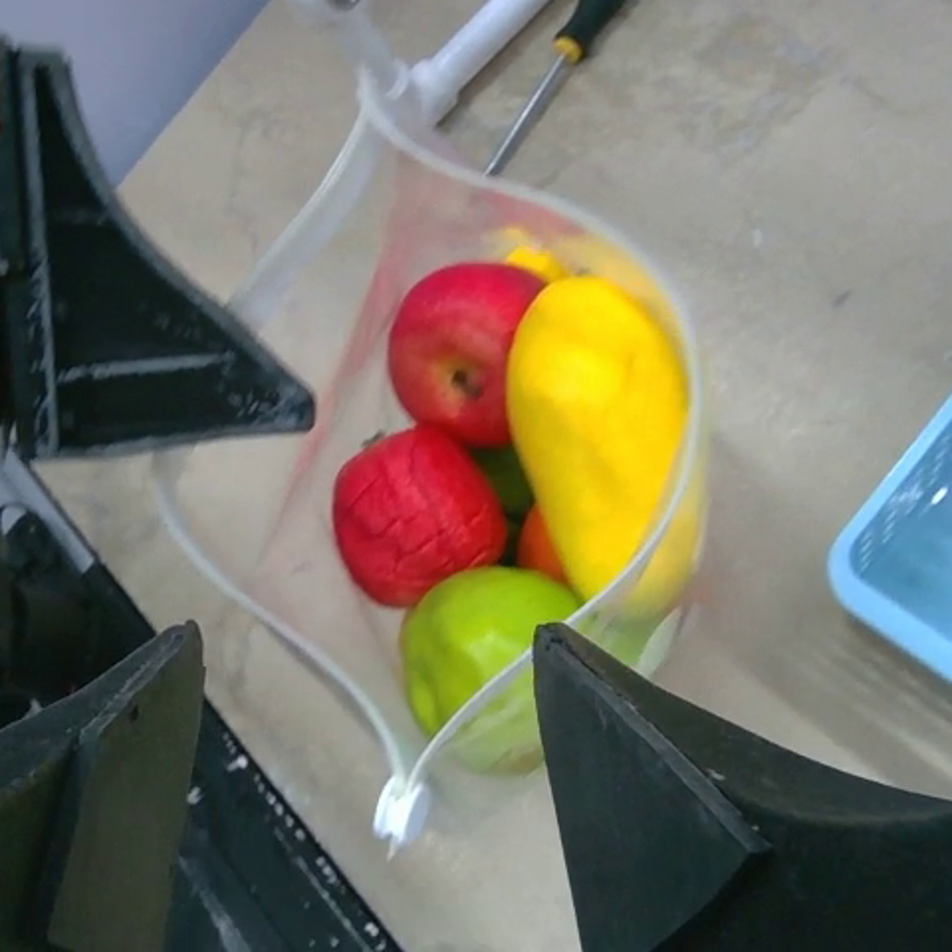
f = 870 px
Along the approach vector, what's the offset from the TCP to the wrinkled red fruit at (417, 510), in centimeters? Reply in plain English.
In the gripper's forward direction, the gap from the tips to the wrinkled red fruit at (417, 510) measures 12.7 centimeters.

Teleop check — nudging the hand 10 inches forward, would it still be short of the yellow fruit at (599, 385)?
nope

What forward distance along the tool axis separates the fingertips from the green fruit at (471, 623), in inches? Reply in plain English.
The remaining forward travel before the fingers are even with the green fruit at (471, 623) is 3.0 inches.

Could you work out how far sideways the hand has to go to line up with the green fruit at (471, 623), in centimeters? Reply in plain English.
The horizontal offset in the image from the tool tip to the green fruit at (471, 623) is 3.2 centimeters to the right.

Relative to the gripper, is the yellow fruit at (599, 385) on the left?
nope

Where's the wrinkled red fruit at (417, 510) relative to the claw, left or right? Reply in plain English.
The wrinkled red fruit at (417, 510) is positioned to the gripper's right.

